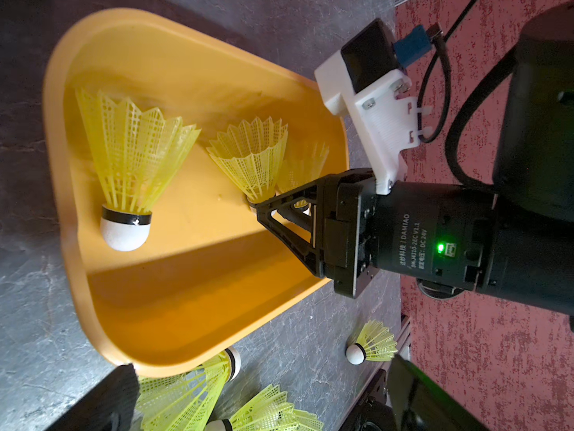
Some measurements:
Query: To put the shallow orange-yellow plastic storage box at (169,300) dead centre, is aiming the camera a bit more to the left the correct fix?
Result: yes
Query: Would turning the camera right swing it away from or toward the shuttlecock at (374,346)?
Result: toward
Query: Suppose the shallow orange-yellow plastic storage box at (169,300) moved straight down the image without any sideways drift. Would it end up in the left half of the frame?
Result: yes
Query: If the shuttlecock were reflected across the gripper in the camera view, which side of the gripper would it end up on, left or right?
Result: left
